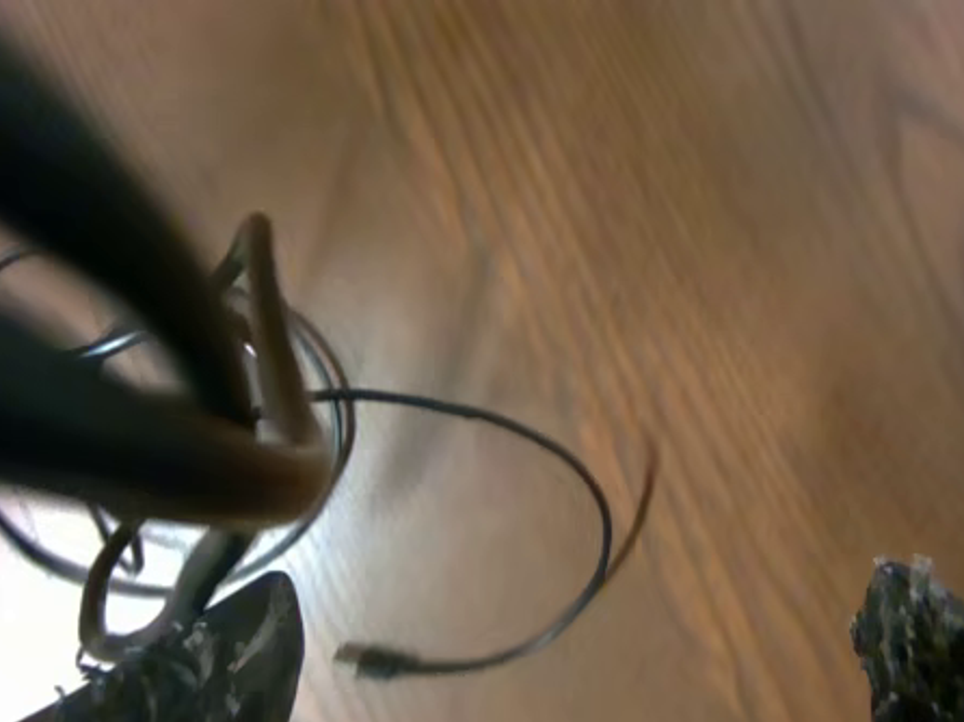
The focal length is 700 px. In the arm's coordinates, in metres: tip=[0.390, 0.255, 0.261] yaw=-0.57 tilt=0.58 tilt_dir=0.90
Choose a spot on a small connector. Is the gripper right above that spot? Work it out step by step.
Small connector: pixel (379, 662)
Where the gripper would land: (533, 530)
Gap right in the image ≈ -0.077 m
Gap up in the image ≈ -0.067 m
Image right, in the arm's axes = (cos(yaw), sin(yaw)) = (cos(-0.57), sin(-0.57)) = (0.842, -0.540)
Image up, in the arm's axes = (-sin(yaw), cos(yaw)) = (0.540, 0.842)
Move = gap right × image right + gap up × image up = -0.077 × (0.842, -0.540) + (-0.067) × (0.540, 0.842) = (-0.101, -0.015) m
Goal = tip + move = (0.390, 0.255) + (-0.101, -0.015) = (0.289, 0.240) m
Distance to move = √((-0.101)² + (-0.015)²) = 0.102 m
Lined up (within 0.02 m)? 0.102 ≥ 0.02, so no
